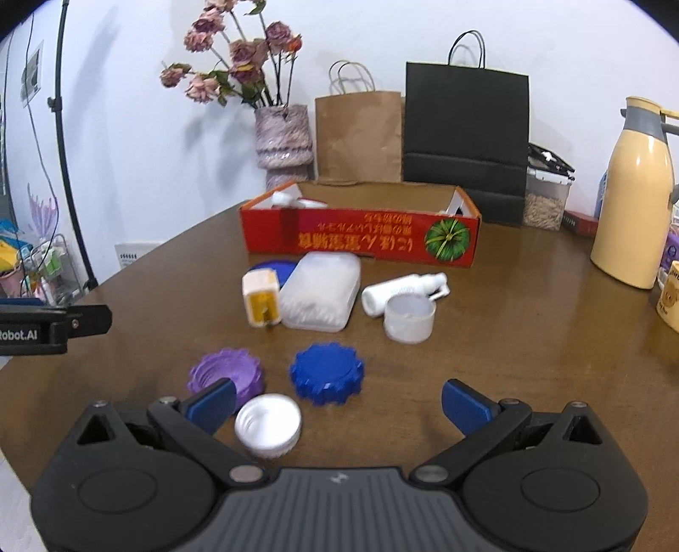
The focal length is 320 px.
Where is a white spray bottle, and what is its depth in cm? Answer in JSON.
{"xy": [403, 289], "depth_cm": 30.5}
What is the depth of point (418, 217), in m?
0.381
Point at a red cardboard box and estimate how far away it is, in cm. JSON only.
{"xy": [360, 237], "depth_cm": 41.5}
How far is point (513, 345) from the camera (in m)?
0.263
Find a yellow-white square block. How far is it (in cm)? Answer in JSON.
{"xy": [261, 299], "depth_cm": 28.6}
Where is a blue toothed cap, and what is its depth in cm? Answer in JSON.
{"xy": [326, 373], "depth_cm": 22.1}
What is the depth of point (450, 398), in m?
0.128
